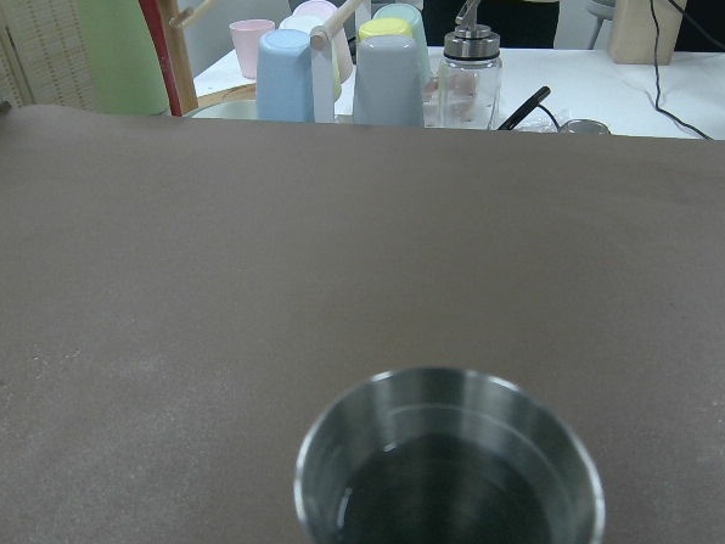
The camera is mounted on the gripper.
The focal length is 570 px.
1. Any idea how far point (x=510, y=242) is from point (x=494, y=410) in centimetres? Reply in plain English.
roughly 26.1cm
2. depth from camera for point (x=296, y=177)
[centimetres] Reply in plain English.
43.4cm from the camera.
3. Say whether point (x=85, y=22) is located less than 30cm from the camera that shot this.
No.
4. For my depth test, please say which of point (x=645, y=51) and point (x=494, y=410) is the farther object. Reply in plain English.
point (x=645, y=51)
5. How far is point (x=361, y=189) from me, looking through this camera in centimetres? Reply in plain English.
41.6cm or so.
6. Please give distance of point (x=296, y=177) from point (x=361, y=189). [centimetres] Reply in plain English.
The distance is about 5.5cm.
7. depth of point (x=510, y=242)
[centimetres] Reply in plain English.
Roughly 35.2cm from the viewpoint.
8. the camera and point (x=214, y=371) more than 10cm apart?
Yes.
